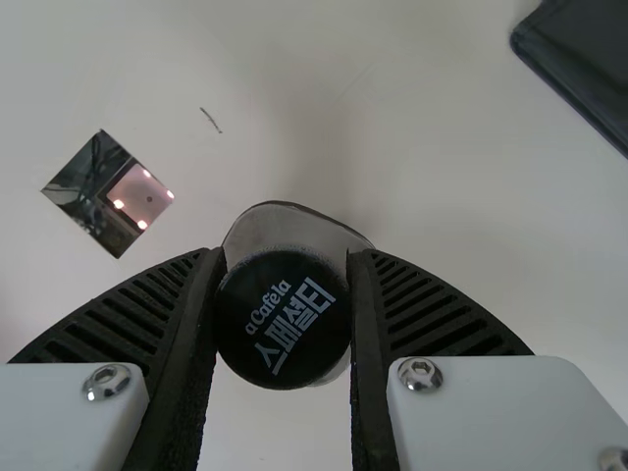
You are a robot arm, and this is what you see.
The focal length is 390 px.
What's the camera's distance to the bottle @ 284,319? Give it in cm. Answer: 10.1
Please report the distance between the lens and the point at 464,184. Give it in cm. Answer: 27.3
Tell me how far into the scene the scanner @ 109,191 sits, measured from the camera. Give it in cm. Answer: 26.5
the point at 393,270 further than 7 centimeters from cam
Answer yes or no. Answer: Yes.
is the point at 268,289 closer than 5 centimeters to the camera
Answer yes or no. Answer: No.
